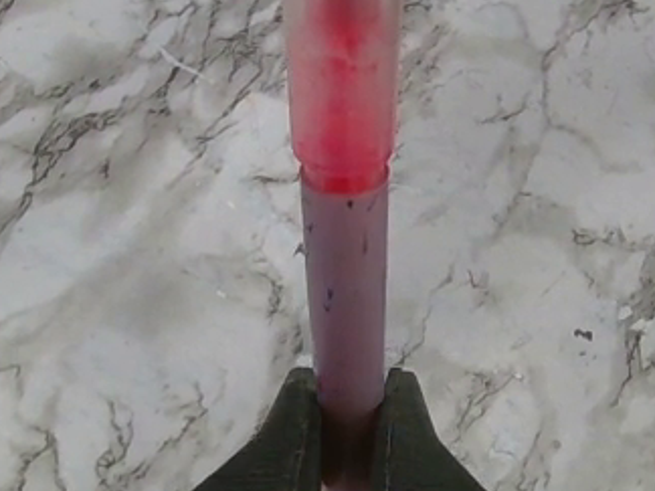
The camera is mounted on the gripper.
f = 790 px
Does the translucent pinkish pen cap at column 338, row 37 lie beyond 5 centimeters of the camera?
Yep.
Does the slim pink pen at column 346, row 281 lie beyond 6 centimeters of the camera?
Yep.
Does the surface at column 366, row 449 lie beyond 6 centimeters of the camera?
Yep.
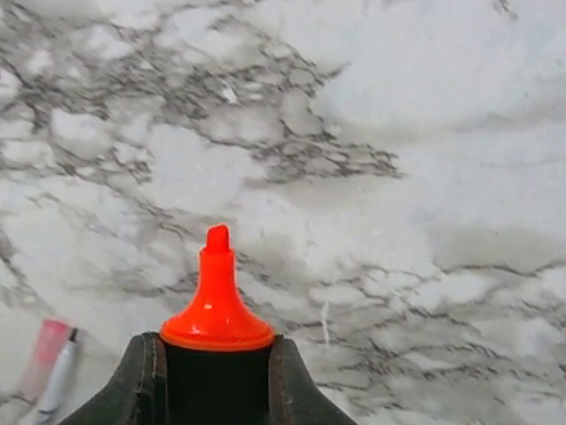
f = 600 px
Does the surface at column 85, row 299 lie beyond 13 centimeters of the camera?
Yep.
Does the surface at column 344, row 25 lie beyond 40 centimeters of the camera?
Nope.
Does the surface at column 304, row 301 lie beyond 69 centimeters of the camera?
Nope.
